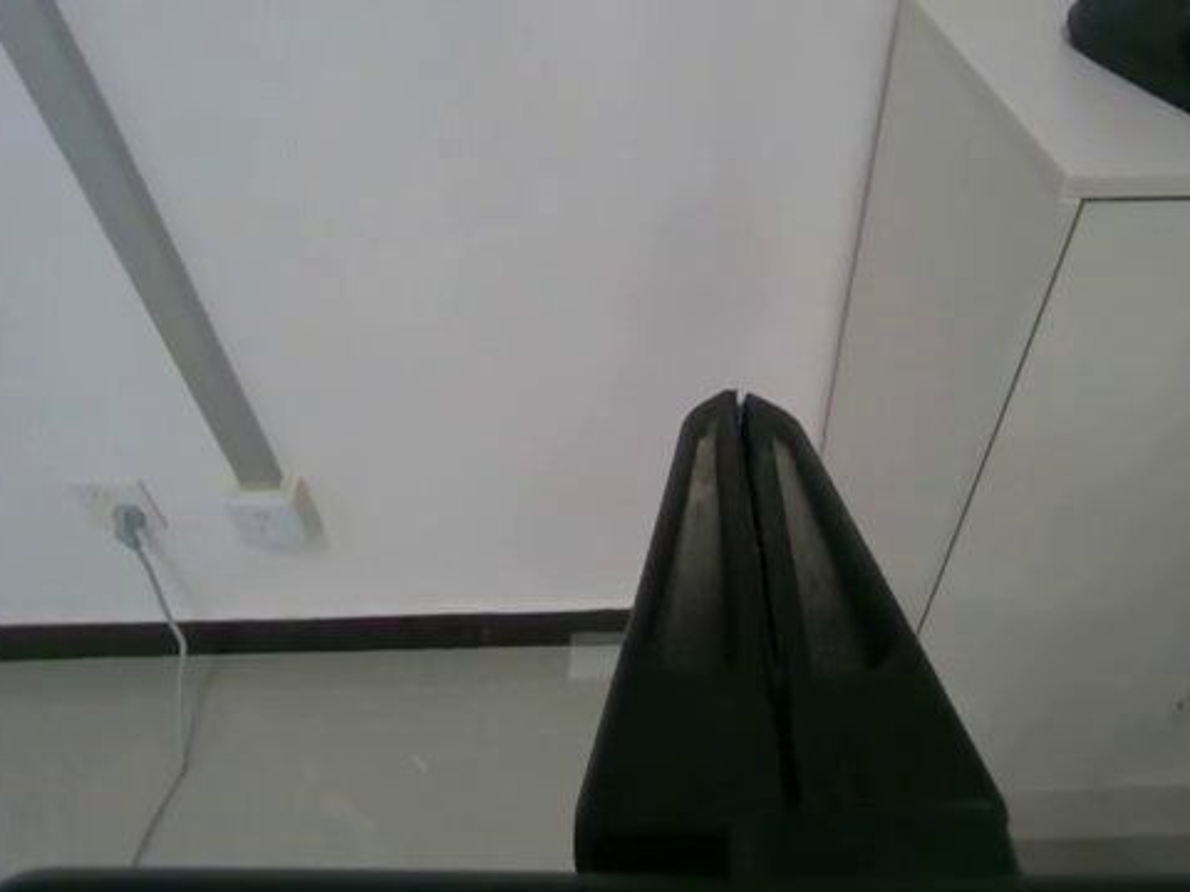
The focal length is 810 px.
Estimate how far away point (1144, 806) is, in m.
0.812
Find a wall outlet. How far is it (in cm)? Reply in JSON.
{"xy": [271, 511], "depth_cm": 71.3}
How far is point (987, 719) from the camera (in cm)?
59.6
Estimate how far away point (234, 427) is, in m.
0.664
